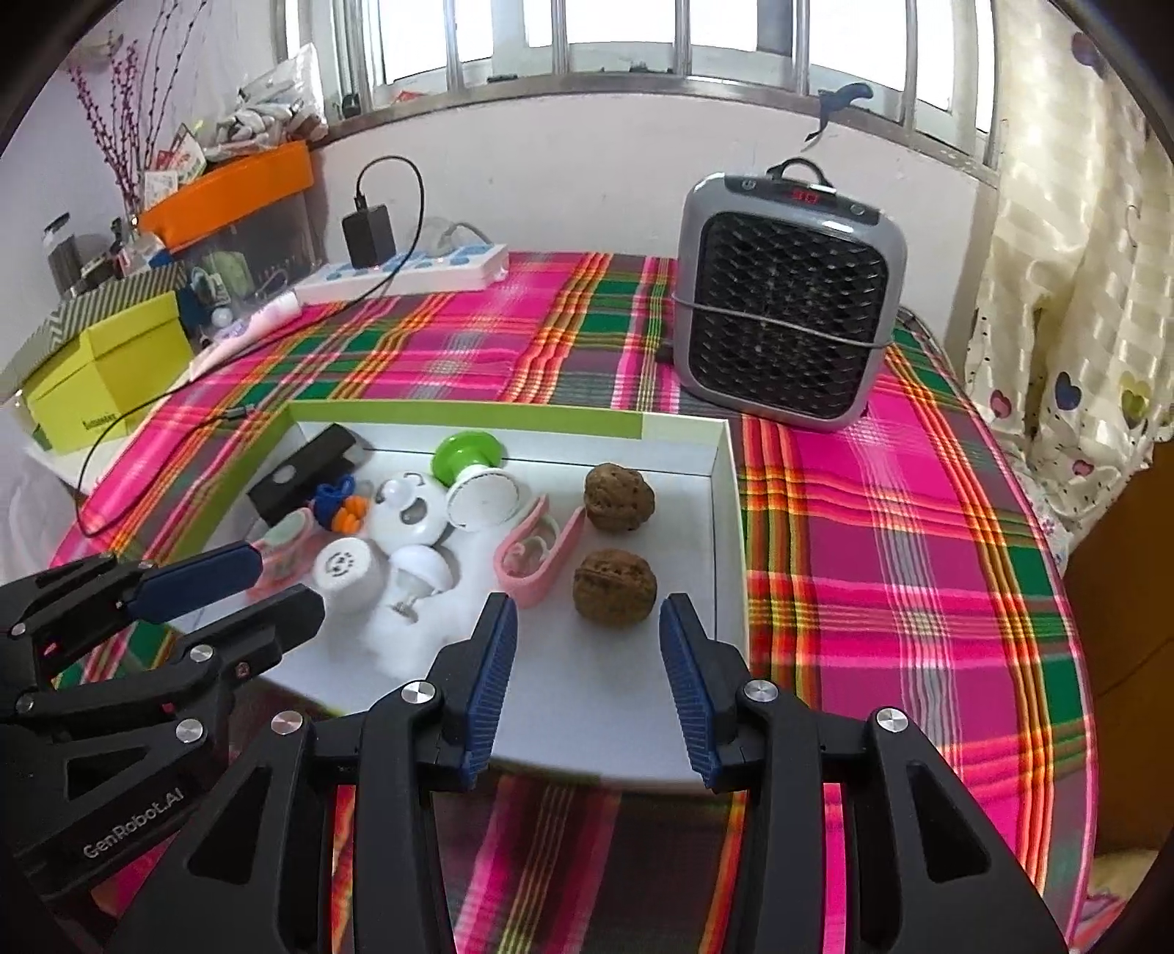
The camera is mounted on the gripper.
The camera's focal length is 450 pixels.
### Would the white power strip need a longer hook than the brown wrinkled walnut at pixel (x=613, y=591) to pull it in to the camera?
yes

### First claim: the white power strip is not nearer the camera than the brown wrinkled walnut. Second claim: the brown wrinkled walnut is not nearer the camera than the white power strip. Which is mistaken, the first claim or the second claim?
the second claim

